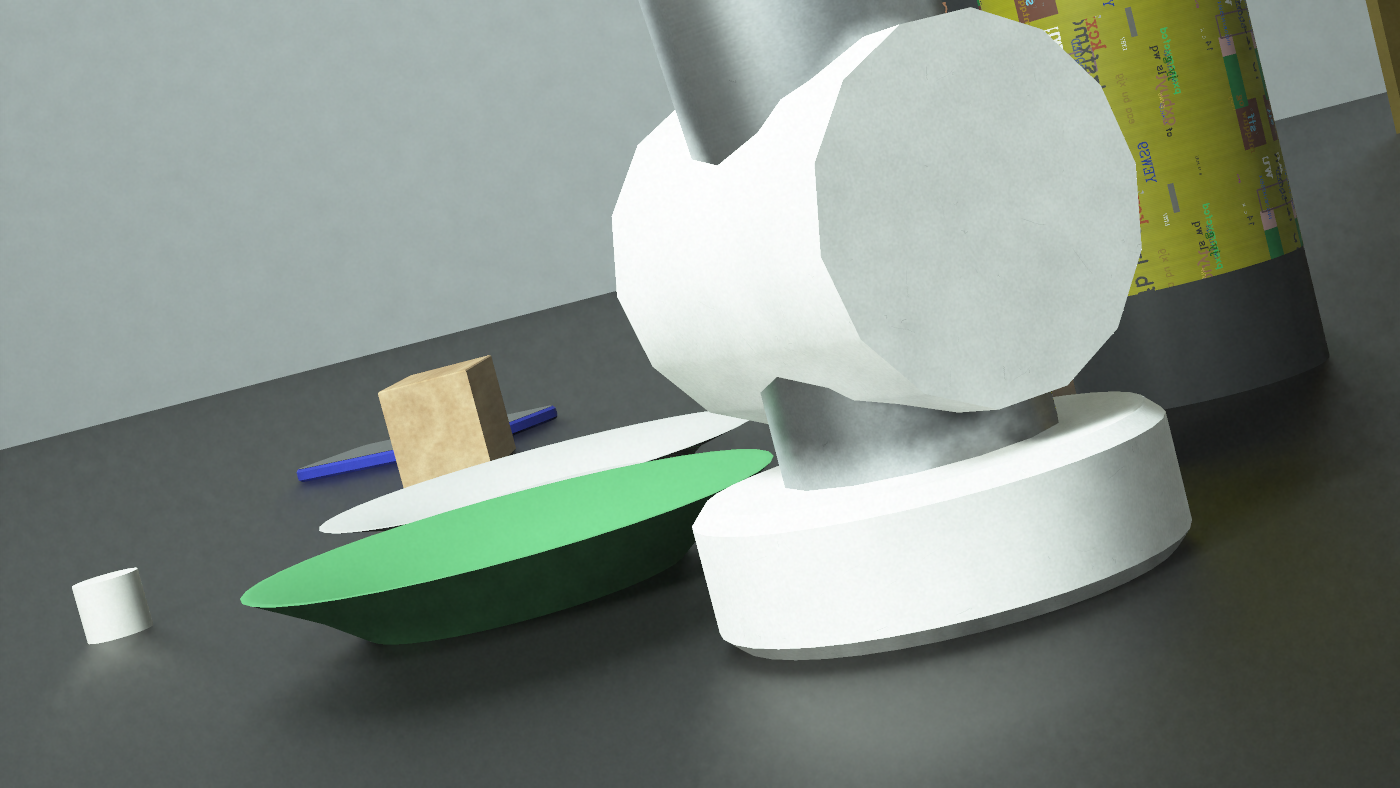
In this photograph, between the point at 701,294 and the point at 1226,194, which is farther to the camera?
the point at 1226,194

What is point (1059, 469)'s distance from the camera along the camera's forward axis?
501mm

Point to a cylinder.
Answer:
[112,606]

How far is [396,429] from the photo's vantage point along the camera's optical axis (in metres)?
1.151

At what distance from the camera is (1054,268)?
0.515m

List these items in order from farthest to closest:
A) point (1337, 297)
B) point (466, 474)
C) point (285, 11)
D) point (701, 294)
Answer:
1. point (285, 11)
2. point (466, 474)
3. point (1337, 297)
4. point (701, 294)

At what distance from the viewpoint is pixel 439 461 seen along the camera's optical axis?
1152 mm

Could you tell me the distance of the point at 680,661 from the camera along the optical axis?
1.823ft

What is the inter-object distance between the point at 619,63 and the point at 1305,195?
197.2 centimetres

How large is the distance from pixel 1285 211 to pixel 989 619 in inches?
12.72

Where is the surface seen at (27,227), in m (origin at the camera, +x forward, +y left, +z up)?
(3.567, 1.057, 0.262)

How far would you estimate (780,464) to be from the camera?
55.0cm

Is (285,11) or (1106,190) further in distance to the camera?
(285,11)

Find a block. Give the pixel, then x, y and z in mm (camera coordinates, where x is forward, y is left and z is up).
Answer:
(446,420), at (1150, 128, -13)

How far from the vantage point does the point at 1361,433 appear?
624mm

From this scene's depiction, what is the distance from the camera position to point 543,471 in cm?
101.3

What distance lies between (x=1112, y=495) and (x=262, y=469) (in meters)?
1.173

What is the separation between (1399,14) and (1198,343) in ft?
4.957

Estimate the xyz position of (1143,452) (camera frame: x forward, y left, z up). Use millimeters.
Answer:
(518, -101, -13)
